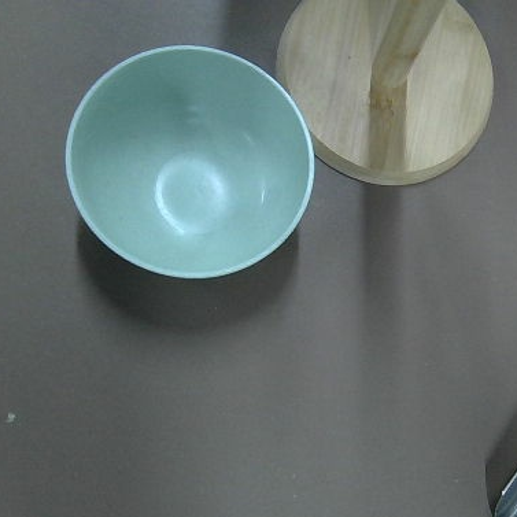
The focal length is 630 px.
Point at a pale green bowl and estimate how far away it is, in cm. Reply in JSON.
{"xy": [189, 150], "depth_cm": 39.7}
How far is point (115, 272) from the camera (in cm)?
39.1
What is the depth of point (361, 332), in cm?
41.1
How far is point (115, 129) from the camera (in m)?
0.367
